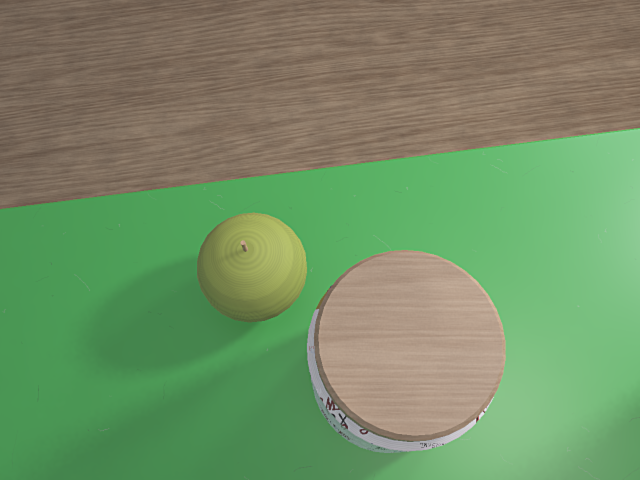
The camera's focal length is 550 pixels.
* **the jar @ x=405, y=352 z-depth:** 22.5 cm
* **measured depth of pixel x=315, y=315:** 25.0 cm
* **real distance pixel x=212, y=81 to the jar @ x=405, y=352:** 141.7 cm
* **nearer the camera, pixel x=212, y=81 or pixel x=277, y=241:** Pixel x=277, y=241
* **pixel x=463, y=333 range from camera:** 22.8 cm
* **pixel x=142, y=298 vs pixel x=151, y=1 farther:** Pixel x=151, y=1
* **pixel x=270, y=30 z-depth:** 157.8 cm
